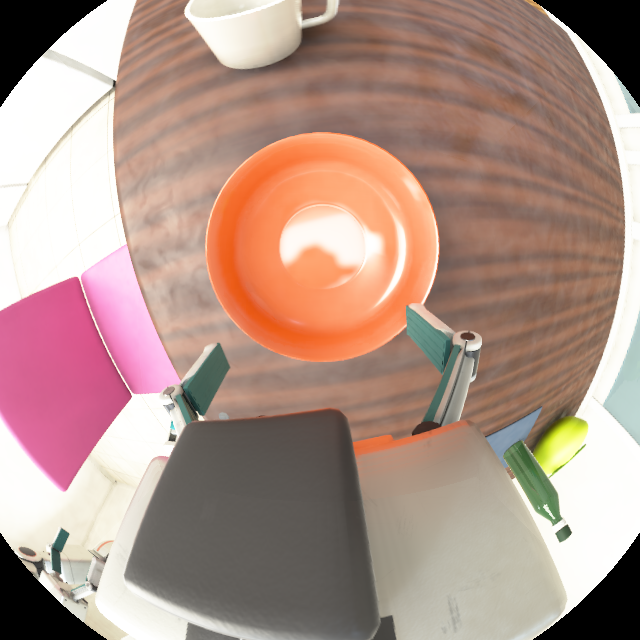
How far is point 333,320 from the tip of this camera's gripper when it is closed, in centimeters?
5.8

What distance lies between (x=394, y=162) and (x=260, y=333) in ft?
0.589

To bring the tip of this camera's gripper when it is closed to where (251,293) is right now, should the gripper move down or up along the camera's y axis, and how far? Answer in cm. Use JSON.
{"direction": "up", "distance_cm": 3.8}

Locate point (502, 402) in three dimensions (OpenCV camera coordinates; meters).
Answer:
(0.340, 0.154, 0.318)

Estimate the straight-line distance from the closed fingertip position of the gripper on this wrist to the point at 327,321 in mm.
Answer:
56

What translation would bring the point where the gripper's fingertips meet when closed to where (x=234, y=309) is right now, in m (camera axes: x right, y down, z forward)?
(-0.067, -0.023, 0.015)

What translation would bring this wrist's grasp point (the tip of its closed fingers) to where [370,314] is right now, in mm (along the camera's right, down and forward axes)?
(54, -19, 47)

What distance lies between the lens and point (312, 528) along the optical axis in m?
0.017

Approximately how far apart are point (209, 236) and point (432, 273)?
183 millimetres

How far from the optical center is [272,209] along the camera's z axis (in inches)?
7.34

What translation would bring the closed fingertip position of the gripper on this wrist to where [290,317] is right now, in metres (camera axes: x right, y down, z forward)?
(-0.023, -0.016, 0.049)

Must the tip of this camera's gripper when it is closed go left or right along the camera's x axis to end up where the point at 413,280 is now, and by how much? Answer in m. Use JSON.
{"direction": "right", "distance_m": 0.089}

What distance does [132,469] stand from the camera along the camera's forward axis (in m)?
1.773

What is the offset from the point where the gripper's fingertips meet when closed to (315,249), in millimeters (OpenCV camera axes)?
(1, -79, 36)

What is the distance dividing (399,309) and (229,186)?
17.6cm

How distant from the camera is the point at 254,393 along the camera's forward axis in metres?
0.279

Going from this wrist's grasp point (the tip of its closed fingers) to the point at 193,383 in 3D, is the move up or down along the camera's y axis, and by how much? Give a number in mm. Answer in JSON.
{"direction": "down", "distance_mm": 25}

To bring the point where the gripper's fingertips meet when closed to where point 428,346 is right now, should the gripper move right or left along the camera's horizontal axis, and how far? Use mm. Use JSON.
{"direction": "right", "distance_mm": 73}

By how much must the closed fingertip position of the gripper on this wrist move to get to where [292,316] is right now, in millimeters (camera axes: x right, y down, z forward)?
(-21, -17, 50)

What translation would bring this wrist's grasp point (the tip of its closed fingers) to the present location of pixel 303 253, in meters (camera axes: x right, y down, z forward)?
(-0.010, -0.076, 0.037)
